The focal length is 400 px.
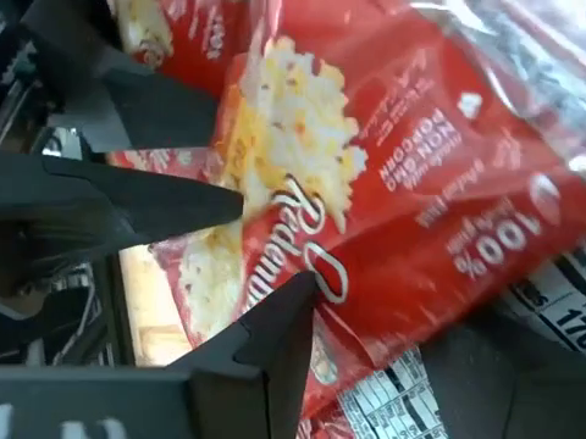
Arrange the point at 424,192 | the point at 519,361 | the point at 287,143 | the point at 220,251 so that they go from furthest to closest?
the point at 220,251 > the point at 287,143 > the point at 424,192 > the point at 519,361

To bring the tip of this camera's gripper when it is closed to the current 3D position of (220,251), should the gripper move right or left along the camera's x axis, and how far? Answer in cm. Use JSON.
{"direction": "left", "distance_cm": 4.4}

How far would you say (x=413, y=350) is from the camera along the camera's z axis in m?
0.096

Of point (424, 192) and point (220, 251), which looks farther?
point (220, 251)

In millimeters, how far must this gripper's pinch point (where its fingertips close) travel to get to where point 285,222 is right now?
29

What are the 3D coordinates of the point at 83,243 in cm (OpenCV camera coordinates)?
(-6.4, 0.7, 12.7)

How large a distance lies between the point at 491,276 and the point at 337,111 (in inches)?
2.01

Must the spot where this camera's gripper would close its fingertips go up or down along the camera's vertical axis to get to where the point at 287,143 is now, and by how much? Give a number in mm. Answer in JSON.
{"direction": "up", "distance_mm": 40}

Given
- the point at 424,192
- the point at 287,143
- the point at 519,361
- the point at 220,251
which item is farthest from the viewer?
the point at 220,251

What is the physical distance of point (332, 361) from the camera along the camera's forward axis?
101mm

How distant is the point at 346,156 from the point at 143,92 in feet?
0.296

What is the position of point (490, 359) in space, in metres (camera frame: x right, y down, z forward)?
(0.033, 0.023, 0.063)

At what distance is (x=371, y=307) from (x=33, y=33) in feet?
0.502

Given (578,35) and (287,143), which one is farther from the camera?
(287,143)

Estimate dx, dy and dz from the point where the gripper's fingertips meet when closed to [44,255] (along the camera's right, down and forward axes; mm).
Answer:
(-97, -8, 22)

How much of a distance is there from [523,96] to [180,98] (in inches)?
4.51

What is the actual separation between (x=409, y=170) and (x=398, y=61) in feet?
0.077

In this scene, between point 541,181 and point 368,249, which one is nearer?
point 541,181

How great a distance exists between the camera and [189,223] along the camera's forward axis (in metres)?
0.123

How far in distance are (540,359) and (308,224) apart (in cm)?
6.0

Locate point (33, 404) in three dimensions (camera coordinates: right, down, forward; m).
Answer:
(-0.023, 0.016, 0.037)

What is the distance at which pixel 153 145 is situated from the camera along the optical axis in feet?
0.506

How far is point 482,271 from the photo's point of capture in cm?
7.2

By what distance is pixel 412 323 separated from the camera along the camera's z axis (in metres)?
0.083

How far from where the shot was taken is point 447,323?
0.078 m

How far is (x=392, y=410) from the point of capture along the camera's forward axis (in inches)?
3.96

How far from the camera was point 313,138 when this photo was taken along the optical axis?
10.1 cm
